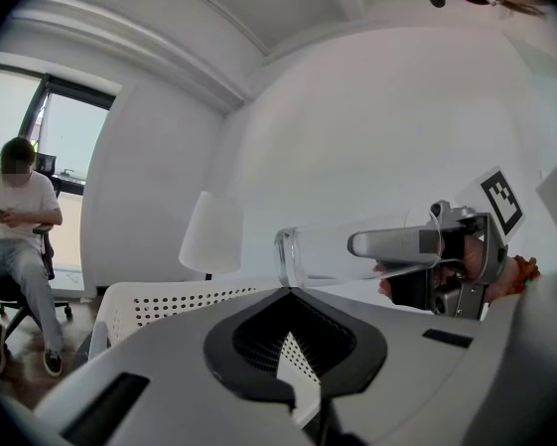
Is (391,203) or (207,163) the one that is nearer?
(391,203)

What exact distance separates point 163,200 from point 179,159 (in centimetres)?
40.8

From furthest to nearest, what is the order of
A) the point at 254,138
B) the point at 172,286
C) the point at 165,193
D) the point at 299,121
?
1. the point at 165,193
2. the point at 254,138
3. the point at 299,121
4. the point at 172,286

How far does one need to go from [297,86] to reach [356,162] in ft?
2.460

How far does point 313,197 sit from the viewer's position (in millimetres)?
669

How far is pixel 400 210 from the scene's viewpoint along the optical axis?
441 millimetres

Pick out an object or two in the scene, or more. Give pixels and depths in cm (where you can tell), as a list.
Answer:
- basket [170, 301]: 21.7 cm
- cup [318, 254]

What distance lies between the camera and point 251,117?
1055mm

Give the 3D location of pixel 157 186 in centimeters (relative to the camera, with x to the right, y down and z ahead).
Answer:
(-110.0, -31.5, 114.1)

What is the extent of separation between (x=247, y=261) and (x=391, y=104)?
112.3 centimetres

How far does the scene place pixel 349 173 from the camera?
56.7 centimetres

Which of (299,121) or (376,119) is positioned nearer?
(376,119)

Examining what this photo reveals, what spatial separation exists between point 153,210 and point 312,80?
5.386 feet

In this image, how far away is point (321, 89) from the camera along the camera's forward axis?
67.4cm

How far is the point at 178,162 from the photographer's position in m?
1.219

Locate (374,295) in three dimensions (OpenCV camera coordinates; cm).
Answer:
(34.4, 27.0, 45.8)

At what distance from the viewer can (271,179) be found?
0.842m

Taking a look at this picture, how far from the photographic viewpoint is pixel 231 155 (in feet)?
3.785
